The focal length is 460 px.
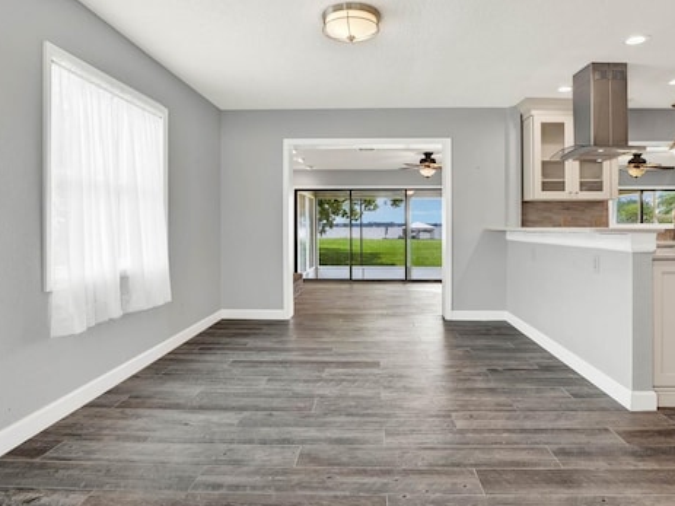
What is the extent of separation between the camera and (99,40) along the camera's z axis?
3.18m

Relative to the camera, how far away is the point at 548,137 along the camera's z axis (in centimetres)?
514

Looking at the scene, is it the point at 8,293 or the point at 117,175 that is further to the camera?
the point at 117,175

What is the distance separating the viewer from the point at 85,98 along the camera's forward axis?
2.94 meters

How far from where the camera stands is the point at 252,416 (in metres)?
2.78

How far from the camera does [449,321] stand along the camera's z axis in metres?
5.46

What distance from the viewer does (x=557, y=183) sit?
17.0 ft

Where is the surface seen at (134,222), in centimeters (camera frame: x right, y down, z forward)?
(-149, -23, 348)

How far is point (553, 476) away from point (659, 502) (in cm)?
40

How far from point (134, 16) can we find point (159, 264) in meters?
1.82

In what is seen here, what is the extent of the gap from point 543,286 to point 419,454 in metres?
2.57

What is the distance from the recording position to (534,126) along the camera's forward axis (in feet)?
16.7

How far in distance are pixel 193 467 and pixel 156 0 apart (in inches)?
108

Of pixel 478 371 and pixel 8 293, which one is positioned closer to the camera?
pixel 8 293

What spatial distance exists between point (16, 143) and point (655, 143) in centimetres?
642

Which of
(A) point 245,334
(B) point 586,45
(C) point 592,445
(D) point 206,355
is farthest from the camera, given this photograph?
(A) point 245,334

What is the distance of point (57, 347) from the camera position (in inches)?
110

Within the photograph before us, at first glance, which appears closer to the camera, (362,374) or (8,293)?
(8,293)

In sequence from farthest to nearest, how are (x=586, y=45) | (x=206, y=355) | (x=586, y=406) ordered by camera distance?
(x=206, y=355)
(x=586, y=45)
(x=586, y=406)

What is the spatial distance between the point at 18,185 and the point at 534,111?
486 cm

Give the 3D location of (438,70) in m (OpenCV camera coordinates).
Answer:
(0.93, -1.68, 4.12)

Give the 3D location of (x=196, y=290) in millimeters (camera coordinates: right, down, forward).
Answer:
(-1481, 396, 4943)

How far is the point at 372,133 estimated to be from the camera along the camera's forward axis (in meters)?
5.47
